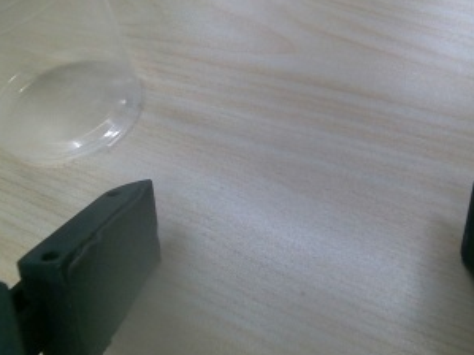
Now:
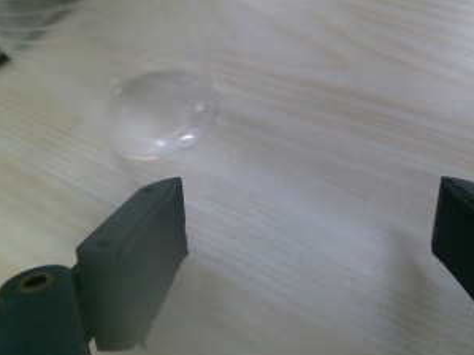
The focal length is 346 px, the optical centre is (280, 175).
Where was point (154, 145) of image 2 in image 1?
[67, 147]
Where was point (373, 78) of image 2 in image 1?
[321, 60]
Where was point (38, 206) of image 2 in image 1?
out of view
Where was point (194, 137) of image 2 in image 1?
[115, 135]
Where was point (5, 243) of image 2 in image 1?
out of view
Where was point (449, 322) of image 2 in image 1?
[415, 335]
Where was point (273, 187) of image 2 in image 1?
[208, 190]
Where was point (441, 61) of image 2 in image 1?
[395, 39]
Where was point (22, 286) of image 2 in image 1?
on the gripper
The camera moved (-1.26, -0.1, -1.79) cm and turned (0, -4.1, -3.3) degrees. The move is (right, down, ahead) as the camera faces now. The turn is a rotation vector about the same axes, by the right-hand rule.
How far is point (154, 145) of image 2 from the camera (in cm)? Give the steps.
In image 1: (67, 147)
Lens distortion: small
Without the rotation = (67, 147) rotated by (0, 4.1, 3.3) degrees = (102, 137)
Parallax in x = 102 - 154 = -52 px
Pixels from centre = 102 - 280 = -178 px
Depth = (focal length * move right - pixels from centre * move ahead) / parallax = (346 * (-1.26) - (-178) * (-1.79)) / (-52) = (-435.96 - 318.62) / (-52) = -754.58 / (-52) = 14.5 cm
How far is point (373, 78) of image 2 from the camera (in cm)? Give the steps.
In image 1: (321, 60)
Lens distortion: small
Without the rotation = (321, 60) rotated by (0, 4.1, 3.3) degrees = (353, 62)
Parallax in x = 353 - 373 = -20 px
Pixels from centre = 353 - 280 = 73 px
Depth = (focal length * move right - pixels from centre * move ahead) / parallax = (346 * (-1.26) - 73 * (-1.79)) / (-20) = (-435.96 - (-130.67)) / (-20) = -305.29 / (-20) = 15.3 cm
